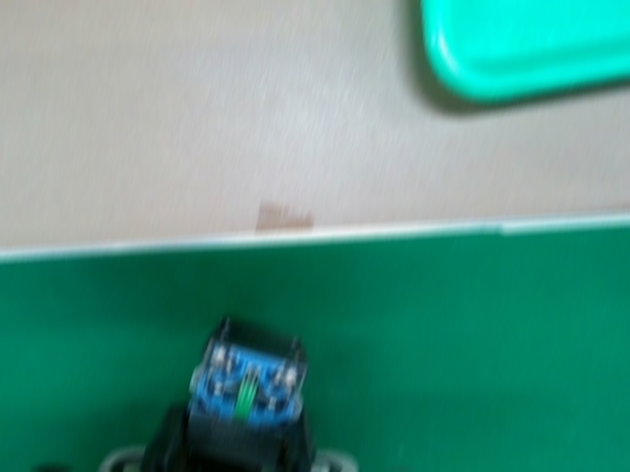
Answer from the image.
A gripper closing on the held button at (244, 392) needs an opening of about 1.3 inches.
